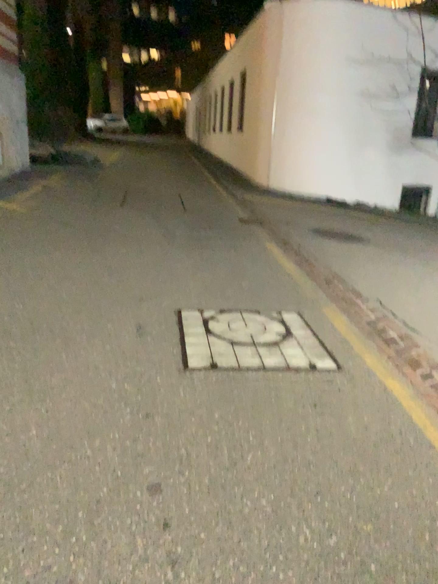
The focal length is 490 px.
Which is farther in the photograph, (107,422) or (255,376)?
(255,376)

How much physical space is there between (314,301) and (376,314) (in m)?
0.60

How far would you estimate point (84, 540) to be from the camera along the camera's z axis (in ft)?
6.24

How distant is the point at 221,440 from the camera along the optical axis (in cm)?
259

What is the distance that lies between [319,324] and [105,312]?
1844 mm

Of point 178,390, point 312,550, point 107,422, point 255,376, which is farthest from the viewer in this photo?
point 255,376

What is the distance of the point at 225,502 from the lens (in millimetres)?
2164

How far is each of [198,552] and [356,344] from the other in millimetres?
2351

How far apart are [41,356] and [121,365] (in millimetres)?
551

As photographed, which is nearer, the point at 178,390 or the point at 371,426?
the point at 371,426

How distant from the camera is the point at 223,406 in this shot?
115 inches

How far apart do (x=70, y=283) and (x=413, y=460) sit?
135 inches

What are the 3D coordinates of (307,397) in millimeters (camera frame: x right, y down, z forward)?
(566, 702, 3064)

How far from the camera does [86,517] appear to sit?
6.60ft

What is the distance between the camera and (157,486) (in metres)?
2.22

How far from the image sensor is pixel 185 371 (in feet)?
10.7

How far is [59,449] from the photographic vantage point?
2416 mm

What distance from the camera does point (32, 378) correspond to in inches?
119

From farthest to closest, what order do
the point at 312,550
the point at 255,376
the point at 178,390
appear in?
the point at 255,376 → the point at 178,390 → the point at 312,550

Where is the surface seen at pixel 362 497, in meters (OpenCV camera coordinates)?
(0.67, 0.98, 2.26)

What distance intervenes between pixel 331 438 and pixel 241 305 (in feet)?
6.60

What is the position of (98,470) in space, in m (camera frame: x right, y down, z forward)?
(-0.57, 0.87, 2.30)
